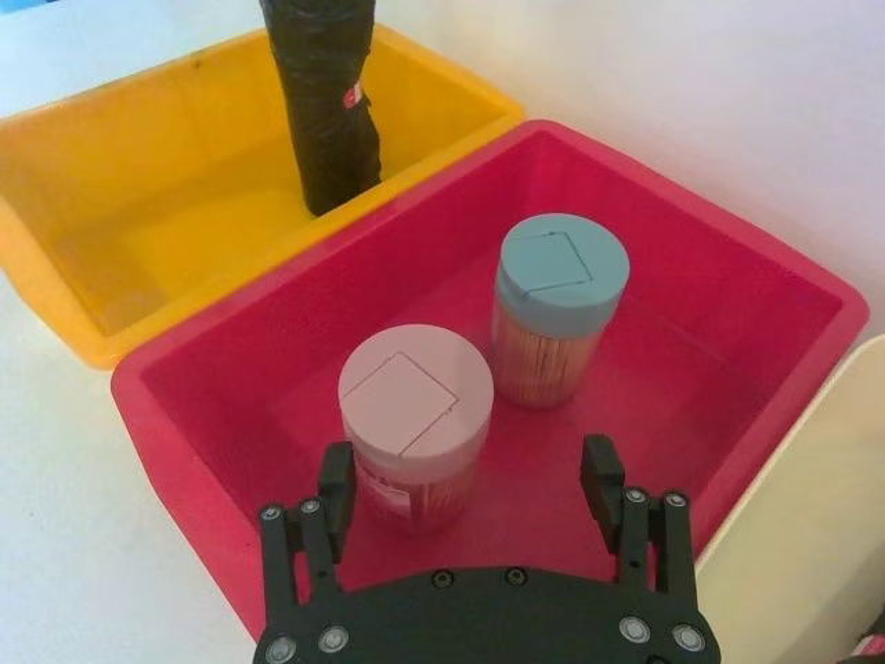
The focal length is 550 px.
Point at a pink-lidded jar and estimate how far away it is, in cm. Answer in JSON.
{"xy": [414, 411], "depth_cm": 16.8}
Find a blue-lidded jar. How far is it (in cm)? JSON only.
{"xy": [559, 278], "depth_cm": 20.3}
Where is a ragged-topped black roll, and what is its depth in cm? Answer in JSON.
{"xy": [325, 86], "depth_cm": 25.4}
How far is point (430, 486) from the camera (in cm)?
18.1
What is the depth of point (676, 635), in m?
0.099
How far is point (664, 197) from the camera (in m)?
0.259
